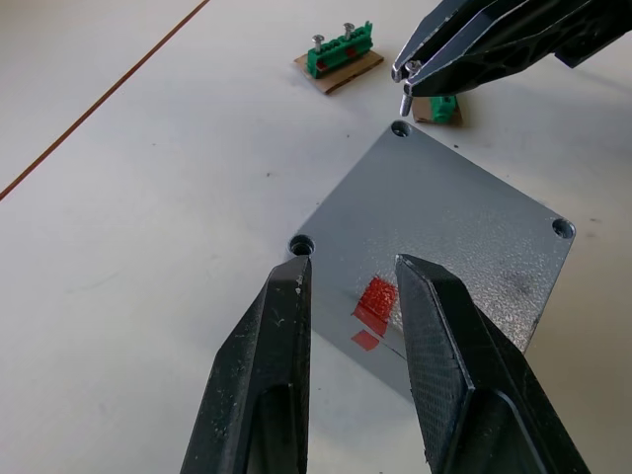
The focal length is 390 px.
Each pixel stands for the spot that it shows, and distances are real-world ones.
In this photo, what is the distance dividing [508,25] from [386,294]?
9.1cm

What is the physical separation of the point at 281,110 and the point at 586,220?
0.567 ft

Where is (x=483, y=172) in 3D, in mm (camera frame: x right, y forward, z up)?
(59, 137, 23)

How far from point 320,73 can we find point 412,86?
97 mm

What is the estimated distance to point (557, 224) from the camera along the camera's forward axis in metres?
0.134

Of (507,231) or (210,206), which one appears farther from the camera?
(210,206)

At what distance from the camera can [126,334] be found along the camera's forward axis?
151 mm

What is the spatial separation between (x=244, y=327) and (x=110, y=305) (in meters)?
0.112

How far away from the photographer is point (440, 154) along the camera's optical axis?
14.2cm

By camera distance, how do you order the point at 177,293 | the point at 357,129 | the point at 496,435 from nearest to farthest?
the point at 496,435 < the point at 177,293 < the point at 357,129

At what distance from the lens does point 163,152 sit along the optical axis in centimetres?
19.5

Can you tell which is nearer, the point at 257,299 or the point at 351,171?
the point at 257,299

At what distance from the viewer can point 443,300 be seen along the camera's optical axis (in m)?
0.072

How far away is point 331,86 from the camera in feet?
0.738

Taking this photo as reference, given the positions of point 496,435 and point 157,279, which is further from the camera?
point 157,279

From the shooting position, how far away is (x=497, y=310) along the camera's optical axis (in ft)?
0.376

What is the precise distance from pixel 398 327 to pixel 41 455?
129 millimetres

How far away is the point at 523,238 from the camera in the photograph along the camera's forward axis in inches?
5.01

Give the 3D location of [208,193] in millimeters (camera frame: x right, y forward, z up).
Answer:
(-52, 187, 21)

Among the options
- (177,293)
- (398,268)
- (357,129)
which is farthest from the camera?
(357,129)

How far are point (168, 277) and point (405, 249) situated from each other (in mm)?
100

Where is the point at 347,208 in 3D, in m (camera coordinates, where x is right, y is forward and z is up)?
(0.010, 0.130, 0.009)

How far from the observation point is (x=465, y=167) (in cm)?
13.9
